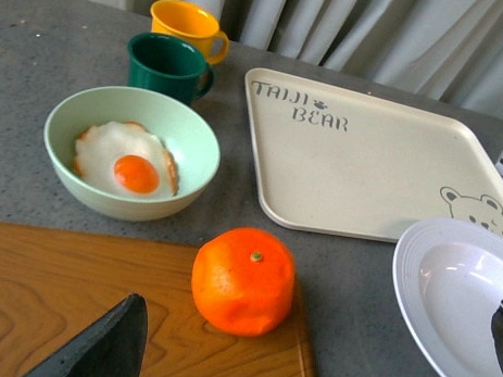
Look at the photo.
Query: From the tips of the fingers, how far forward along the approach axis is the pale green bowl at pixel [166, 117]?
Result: 0.31 m
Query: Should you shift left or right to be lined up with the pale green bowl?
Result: left
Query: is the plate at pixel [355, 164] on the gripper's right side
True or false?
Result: true
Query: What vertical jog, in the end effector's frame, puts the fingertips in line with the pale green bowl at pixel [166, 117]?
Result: 0.05 m down
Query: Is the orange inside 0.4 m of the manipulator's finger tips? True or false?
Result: true
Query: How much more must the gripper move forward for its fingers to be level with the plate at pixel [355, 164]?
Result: 0.40 m
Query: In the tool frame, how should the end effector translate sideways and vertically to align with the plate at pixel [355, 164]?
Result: 0.08 m right; 0.13 m down
